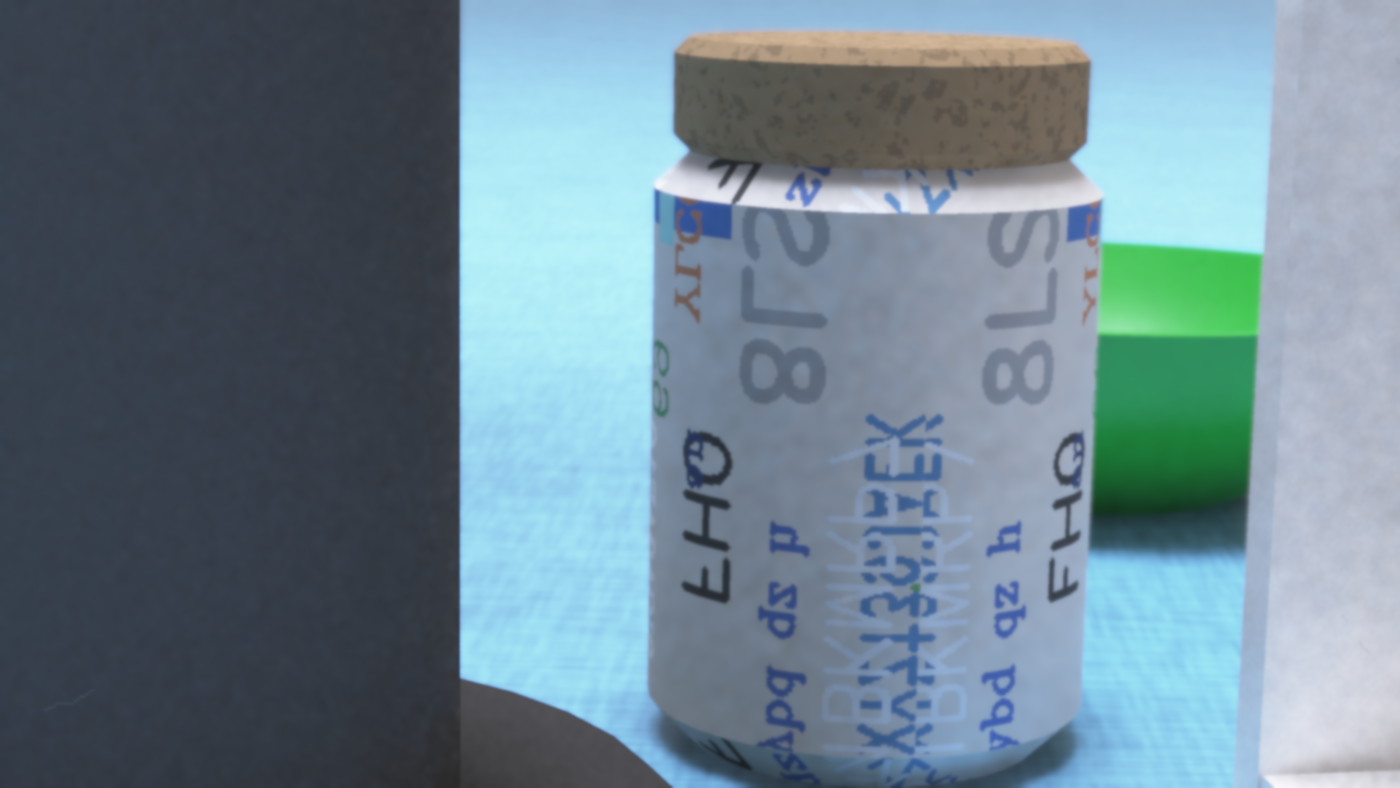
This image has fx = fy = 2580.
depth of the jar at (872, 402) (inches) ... 13
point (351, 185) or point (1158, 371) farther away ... point (1158, 371)
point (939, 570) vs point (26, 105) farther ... point (939, 570)
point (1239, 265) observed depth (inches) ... 23
